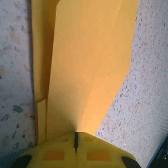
Prompt: Say the move that gets the fingers lined up with the paper at (92,62).
Response: 1.0 cm right, then 4.7 cm up.

Prompt: Would moving the gripper 0.7 cm in its pointing direction leave it still before the paper at (92,62)?
Response: Yes.

